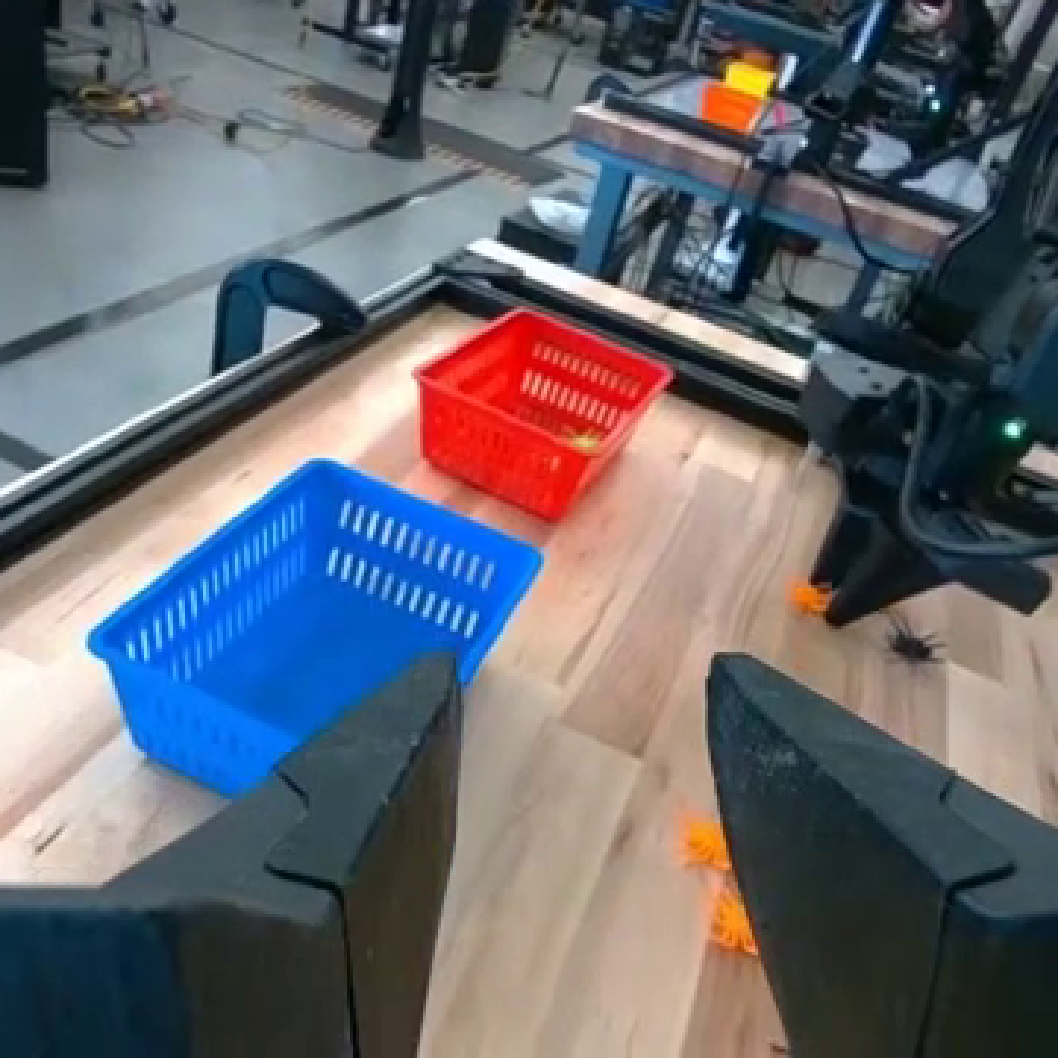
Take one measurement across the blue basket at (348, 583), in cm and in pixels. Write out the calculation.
True span ≈ 15.8 cm
Opposite edges: (151, 753), (461, 515)
Apparent span = √((461 - 151)² + (753 - 515)²) = 391 px
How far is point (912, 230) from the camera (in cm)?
150.9
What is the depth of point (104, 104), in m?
3.776
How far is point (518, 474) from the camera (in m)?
0.525
